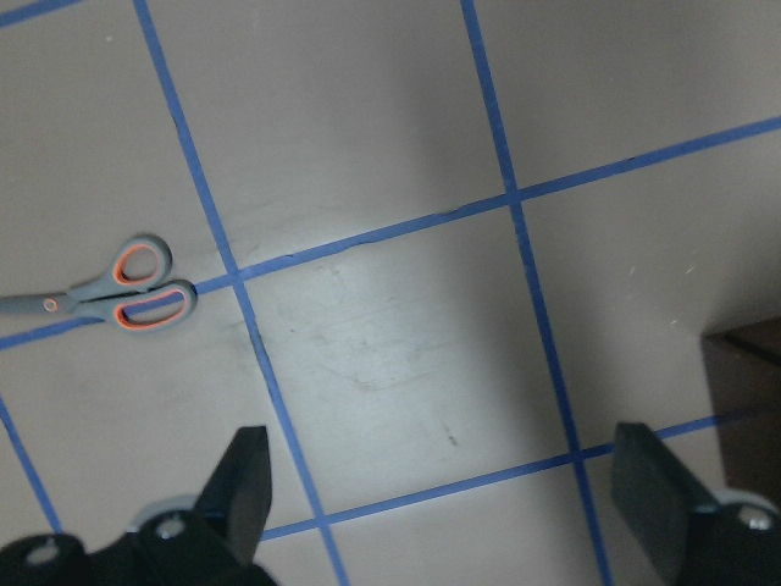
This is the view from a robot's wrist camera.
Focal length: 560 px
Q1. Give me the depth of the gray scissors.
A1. 46.6 cm

